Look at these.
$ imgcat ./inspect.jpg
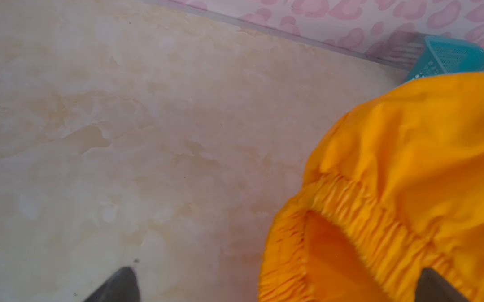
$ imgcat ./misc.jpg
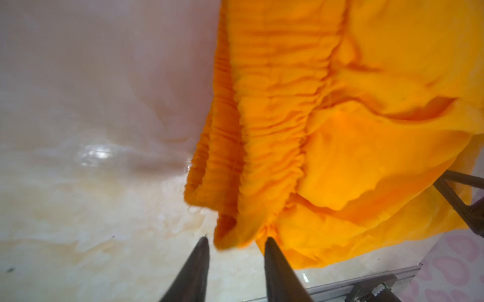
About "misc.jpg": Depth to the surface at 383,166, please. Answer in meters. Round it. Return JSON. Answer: {"estimate_m": 0.17}
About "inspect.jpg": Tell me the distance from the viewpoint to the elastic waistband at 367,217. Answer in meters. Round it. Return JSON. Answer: {"estimate_m": 0.18}
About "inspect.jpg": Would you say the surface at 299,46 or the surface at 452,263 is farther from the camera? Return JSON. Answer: {"estimate": "surface at 299,46"}
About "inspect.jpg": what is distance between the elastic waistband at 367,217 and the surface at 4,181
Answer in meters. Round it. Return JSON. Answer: {"estimate_m": 0.31}
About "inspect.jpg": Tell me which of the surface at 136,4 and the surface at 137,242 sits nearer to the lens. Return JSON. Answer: {"estimate": "surface at 137,242"}
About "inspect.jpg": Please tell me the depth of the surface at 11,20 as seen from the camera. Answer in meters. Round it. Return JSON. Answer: {"estimate_m": 0.36}
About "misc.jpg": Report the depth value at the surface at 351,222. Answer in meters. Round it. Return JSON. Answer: {"estimate_m": 0.18}
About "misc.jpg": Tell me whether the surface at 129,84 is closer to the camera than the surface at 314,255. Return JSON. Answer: {"estimate": true}
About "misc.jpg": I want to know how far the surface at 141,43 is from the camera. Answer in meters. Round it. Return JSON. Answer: {"estimate_m": 0.09}
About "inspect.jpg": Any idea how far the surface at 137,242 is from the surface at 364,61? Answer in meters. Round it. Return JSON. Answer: {"estimate_m": 0.54}
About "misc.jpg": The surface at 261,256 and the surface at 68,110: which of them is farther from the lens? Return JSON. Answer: {"estimate": "surface at 261,256"}
